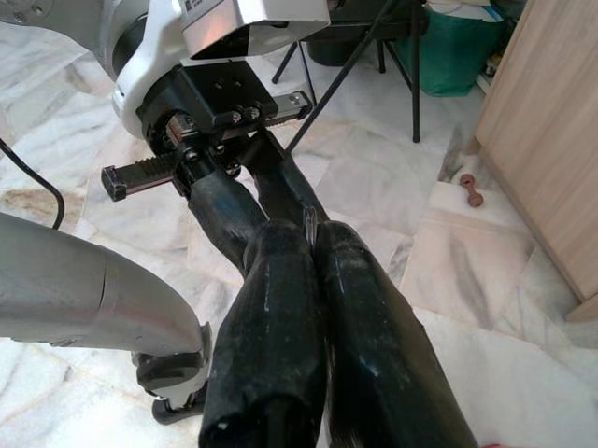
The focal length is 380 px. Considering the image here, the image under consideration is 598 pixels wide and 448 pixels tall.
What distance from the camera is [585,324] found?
0.863 meters

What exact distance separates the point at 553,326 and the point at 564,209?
0.274 meters

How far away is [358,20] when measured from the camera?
3.027ft

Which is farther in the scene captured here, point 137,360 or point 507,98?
point 507,98

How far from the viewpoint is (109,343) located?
0.345m

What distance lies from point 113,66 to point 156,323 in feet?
0.867

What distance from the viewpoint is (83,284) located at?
11.71 inches

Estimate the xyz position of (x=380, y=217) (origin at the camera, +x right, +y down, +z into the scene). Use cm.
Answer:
(23.4, -0.8, 104.7)

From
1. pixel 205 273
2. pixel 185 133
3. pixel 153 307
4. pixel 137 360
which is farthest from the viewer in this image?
pixel 205 273

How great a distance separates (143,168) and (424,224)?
971mm

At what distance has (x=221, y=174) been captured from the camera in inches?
6.02

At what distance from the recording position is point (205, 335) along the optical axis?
1.595 feet

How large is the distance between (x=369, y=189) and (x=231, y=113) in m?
0.992

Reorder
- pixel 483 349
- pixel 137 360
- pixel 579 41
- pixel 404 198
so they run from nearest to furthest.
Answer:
1. pixel 137 360
2. pixel 579 41
3. pixel 483 349
4. pixel 404 198

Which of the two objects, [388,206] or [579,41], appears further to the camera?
[388,206]

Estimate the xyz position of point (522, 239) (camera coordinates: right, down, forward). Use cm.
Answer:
(60.1, 5.2, 98.8)

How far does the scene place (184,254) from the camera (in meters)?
1.003

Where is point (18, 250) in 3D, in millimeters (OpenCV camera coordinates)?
(-196, 22, 263)

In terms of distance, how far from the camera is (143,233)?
1.045 m

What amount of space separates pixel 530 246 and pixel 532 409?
402 millimetres

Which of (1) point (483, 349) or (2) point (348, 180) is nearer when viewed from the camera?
(1) point (483, 349)

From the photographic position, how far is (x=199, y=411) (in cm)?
73.8

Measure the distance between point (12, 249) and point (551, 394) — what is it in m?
0.969
